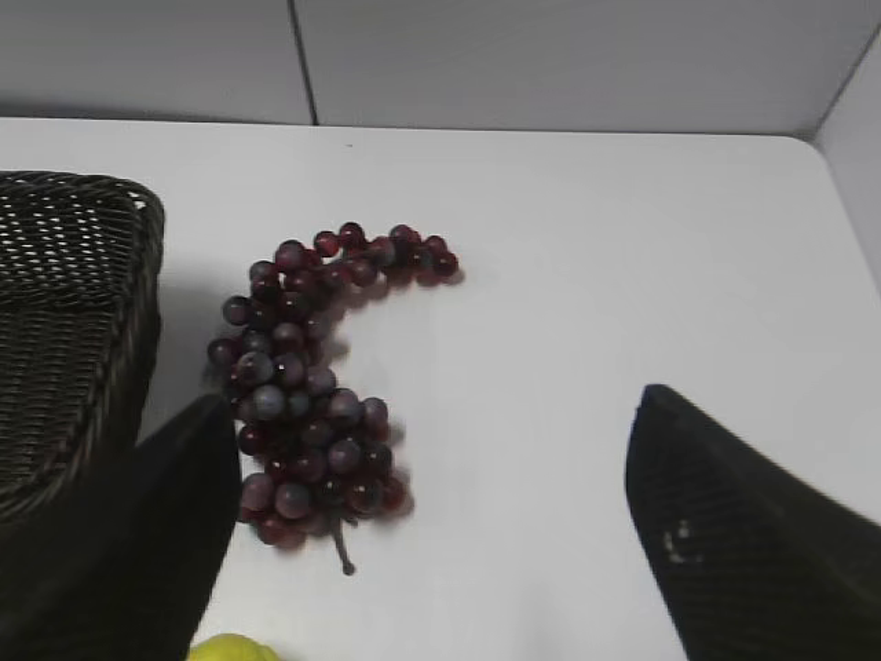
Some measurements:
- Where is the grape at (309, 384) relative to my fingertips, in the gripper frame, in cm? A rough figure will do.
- left 6 centimeters, down 11 centimeters, forward 21 centimeters
